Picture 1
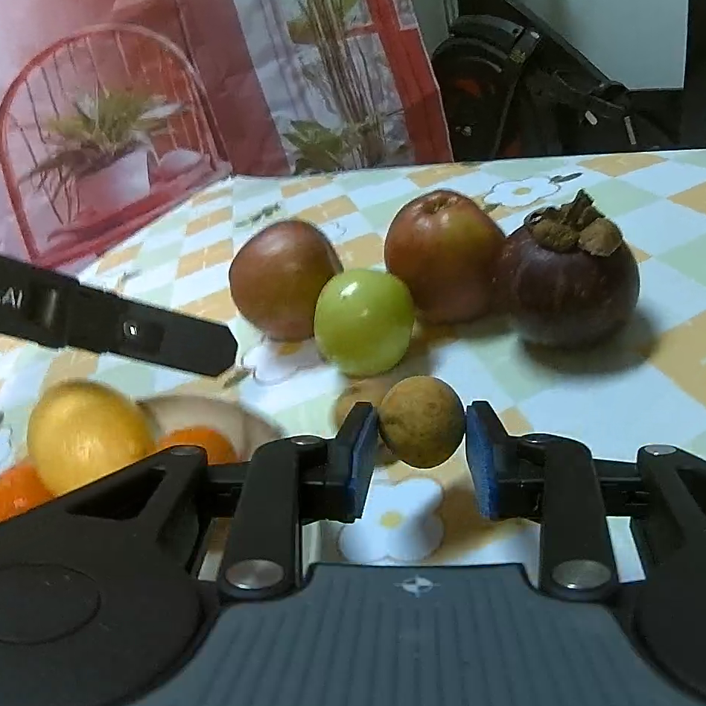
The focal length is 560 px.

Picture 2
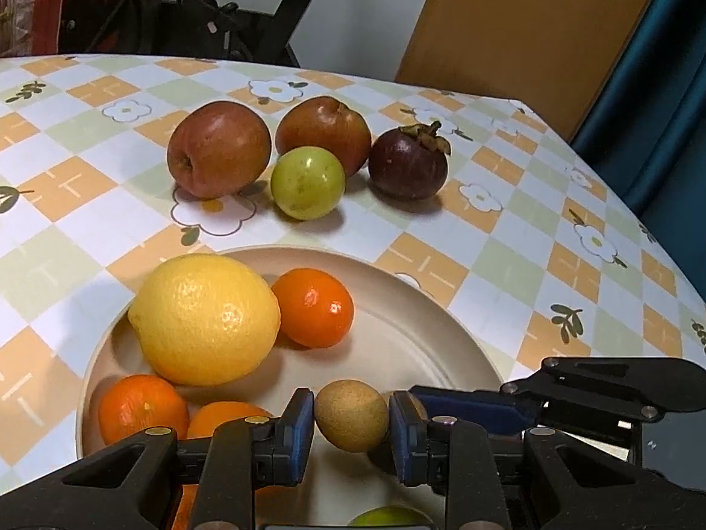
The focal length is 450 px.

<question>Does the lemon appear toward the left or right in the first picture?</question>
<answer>left</answer>
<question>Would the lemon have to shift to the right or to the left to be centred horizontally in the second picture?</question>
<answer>right</answer>
